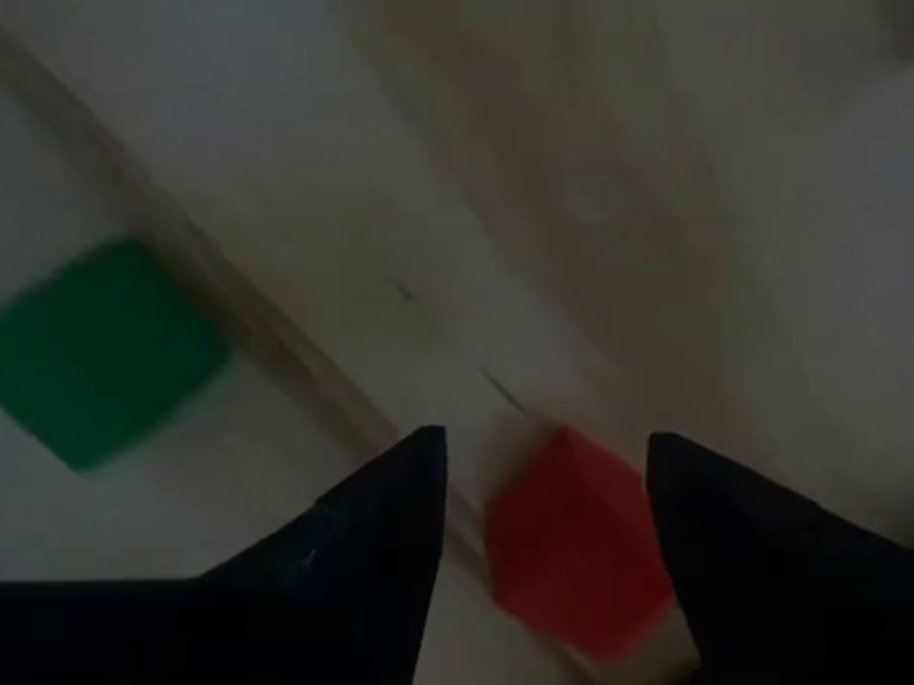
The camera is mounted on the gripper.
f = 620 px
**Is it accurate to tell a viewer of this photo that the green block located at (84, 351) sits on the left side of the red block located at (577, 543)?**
yes

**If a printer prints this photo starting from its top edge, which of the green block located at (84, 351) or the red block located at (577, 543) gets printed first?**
the green block

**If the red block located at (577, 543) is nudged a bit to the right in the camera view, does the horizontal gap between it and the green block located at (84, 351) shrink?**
no

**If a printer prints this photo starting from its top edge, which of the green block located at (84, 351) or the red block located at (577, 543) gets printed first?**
the green block

